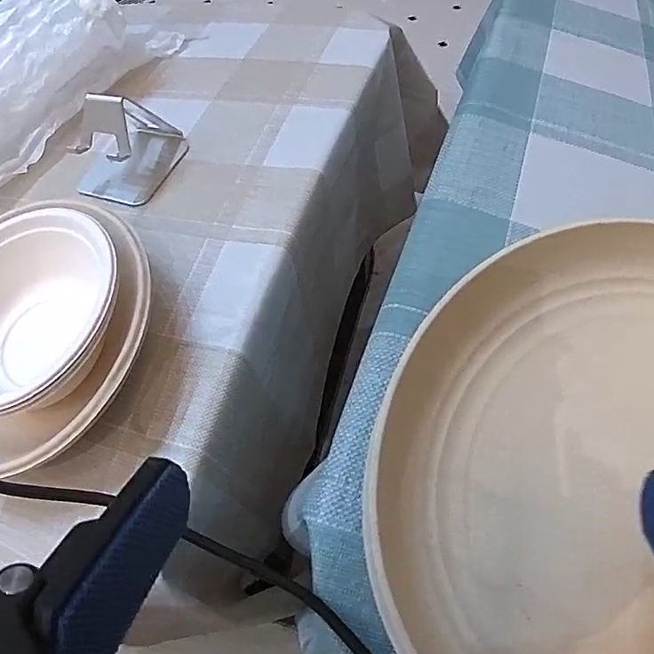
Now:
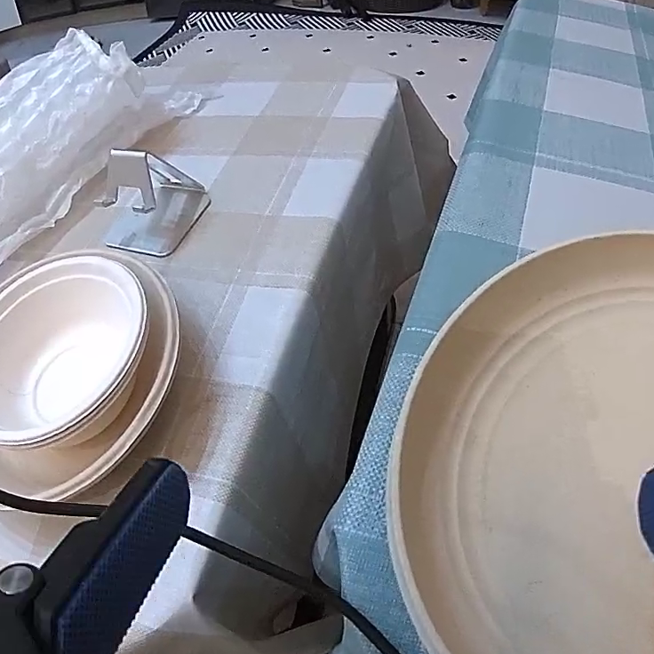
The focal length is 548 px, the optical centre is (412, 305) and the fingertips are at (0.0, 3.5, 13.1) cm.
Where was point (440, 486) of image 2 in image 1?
[420, 478]
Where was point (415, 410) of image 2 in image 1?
[399, 396]
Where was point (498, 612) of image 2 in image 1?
[473, 617]
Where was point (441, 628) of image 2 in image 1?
[413, 635]
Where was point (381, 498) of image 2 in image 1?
[357, 490]
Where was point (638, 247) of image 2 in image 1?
[640, 236]
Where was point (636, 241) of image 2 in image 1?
[639, 230]
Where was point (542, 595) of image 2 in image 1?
[519, 599]
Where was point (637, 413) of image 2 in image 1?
[633, 407]
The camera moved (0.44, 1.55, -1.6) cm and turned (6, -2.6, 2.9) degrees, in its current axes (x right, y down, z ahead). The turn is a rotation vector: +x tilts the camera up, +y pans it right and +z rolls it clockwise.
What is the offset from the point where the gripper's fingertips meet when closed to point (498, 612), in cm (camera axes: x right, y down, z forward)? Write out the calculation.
Same point in image 1: (473, 617)
Lens distortion: large, but it has little effect on this depth
Without the rotation = (473, 617) rotated by (-6, 2.6, -2.9) degrees = (522, 696)
Shift in y = 696 - 612 = 84 px
Pixels from centre = 696 - 305 = 391 px
Depth = (focal length · move down - pixels from centre · move ahead) / shift = (548 · 1.55 - 391 · (-1.6)) / 84 = (849.4 - (-625.6)) / 84 = 1475 / 84 = 17.6 cm
Right of the camera ≈ 3.2 cm
Down from the camera ≈ 11.3 cm
From the fingertips = (right, down, depth) - fingertips = (3.2, 11.3, 17.6) - (0.0, 3.5, 13.1) = (3.2, 7.8, 4.5) cm
Between the fingers? no
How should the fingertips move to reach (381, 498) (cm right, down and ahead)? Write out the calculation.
Same point in image 1: (357, 490)
Lens distortion: small
Without the rotation = (357, 490) rotated by (-6, 2.6, -2.9) degrees = (392, 558)
Shift in y = 558 - 498 = 60 px
Pixels from centre = 558 - 305 = 253 px
Depth = (focal length · move down - pixels from centre · move ahead) / shift = (548 · 1.55 - 253 · (-1.6)) / 60 = (849.4 - (-404.8)) / 60 = 1254.2 / 60 = 20.9 cm
Right of the camera ≈ -1.2 cm
Down from the camera ≈ 7.7 cm
From the fingertips = (right, down, depth) - fingertips = (-1.2, 7.7, 20.9) - (0.0, 3.5, 13.1) = (-1.2, 4.2, 7.8) cm
Between the fingers? no
